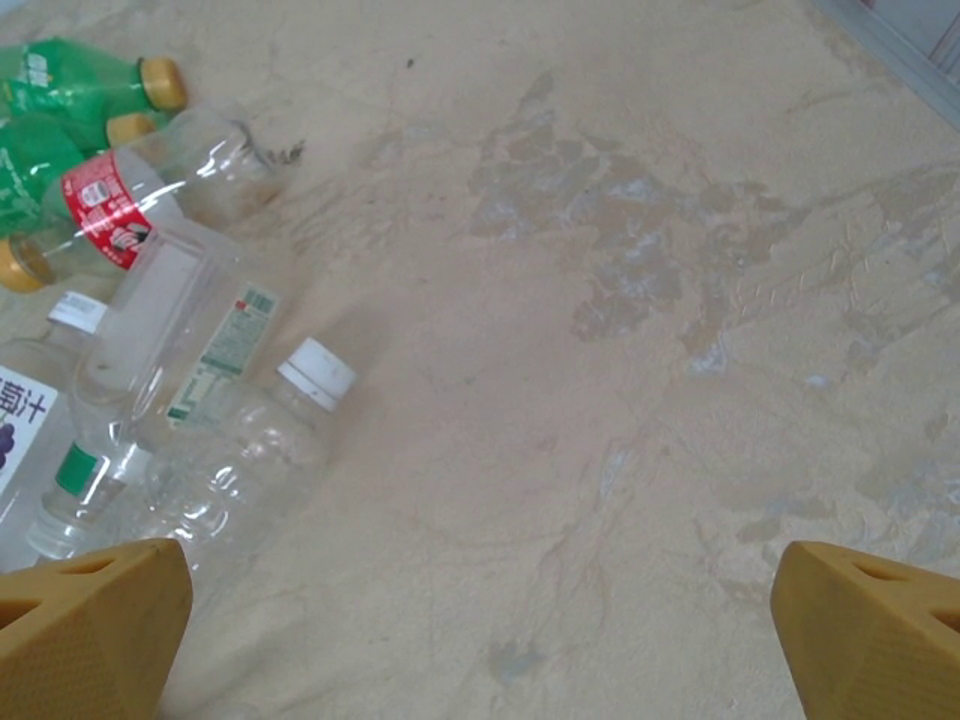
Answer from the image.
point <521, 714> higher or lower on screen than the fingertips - lower
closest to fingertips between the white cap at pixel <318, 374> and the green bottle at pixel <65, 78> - the white cap
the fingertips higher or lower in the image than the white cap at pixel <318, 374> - lower
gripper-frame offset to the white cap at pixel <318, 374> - 7.2 cm left; 5.1 cm down; 15.9 cm forward
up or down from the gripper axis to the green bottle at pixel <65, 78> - up
